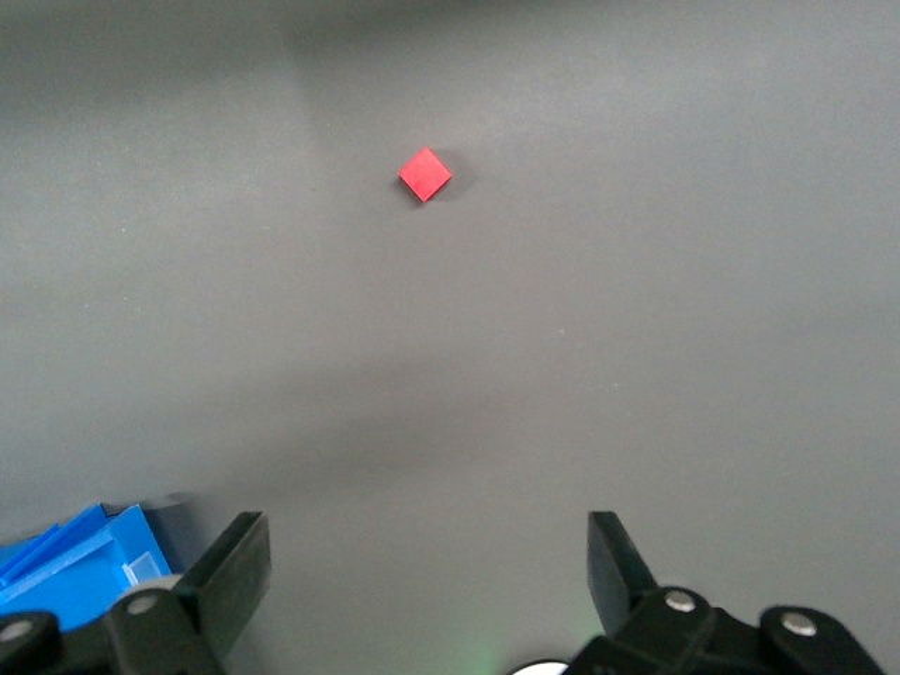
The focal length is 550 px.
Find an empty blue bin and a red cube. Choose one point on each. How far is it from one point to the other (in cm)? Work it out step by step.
Empty blue bin: pixel (85, 549), depth ≈ 53.0 cm
Red cube: pixel (425, 176), depth ≈ 51.4 cm
Gap across the image ≈ 49.3 cm
Depth gap = 53.0 - 51.4 = 1.6 cm
Straight-line distance = √(gap across the image² + depth gap²) = √(49.3² + 1.6²) = 49.3 cm
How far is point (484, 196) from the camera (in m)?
0.533
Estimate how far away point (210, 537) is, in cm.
63.0
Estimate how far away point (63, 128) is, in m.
0.510
